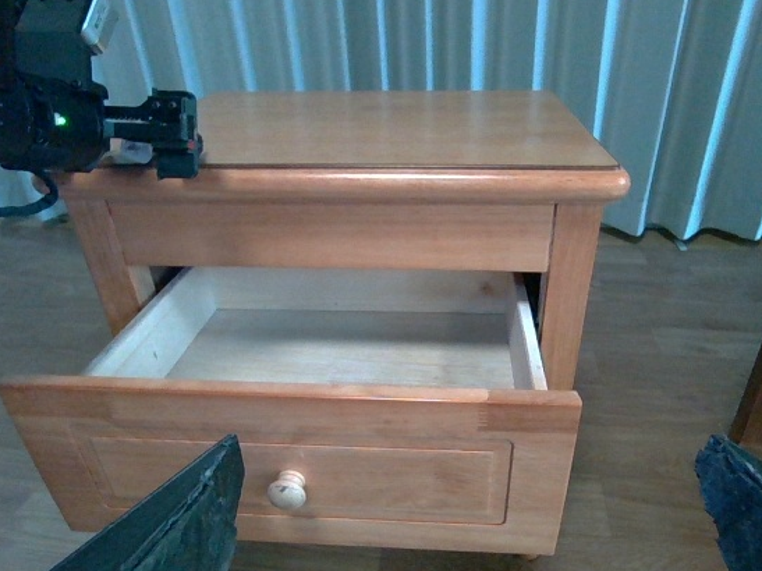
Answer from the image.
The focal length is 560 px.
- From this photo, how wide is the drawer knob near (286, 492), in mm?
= 23
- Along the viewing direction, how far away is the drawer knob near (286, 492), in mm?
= 357
